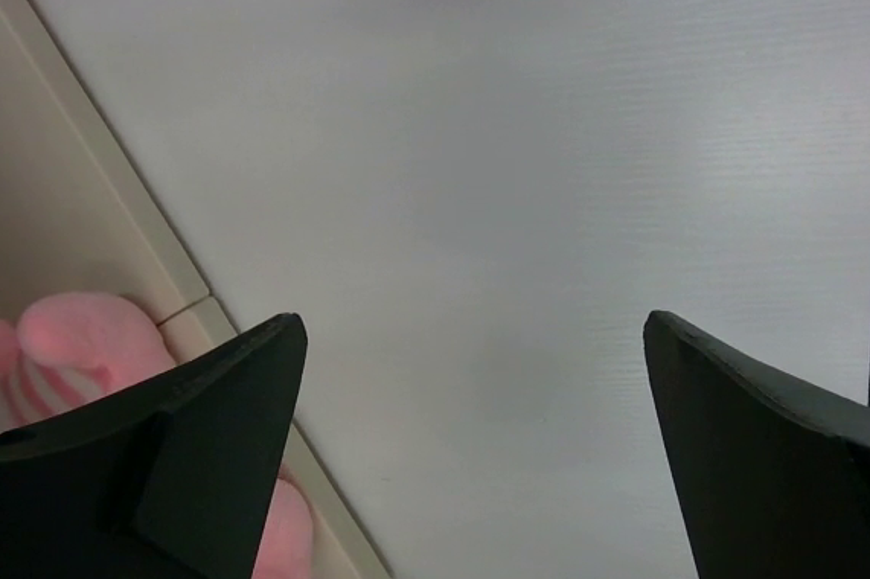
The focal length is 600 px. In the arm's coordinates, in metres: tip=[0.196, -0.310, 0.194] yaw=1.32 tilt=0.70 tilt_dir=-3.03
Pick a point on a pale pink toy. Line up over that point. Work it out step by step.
Pale pink toy: pixel (79, 346)
Going straight down, the gripper lands at: (572, 216)
Error right in the image ≈ -0.242 m
Error up in the image ≈ -0.063 m
Image right, in the arm's axes = (cos(yaw), sin(yaw)) = (cos(1.32), sin(1.32)) = (0.248, 0.969)
Image up, in the arm's axes = (-sin(yaw), cos(yaw)) = (-0.969, 0.248)
Move = error right × image right + error up × image up = -0.242 × (0.248, 0.969) + (-0.063) × (-0.969, 0.248) = (0.001, -0.250) m
Goal = tip + move = (0.196, -0.310) + (0.001, -0.250) = (0.197, -0.560) m
Distance to move = √(0.001² + (-0.250)²) = 0.250 m
Already lined up (within 0.02 m)? 0.250 ≥ 0.02, so no
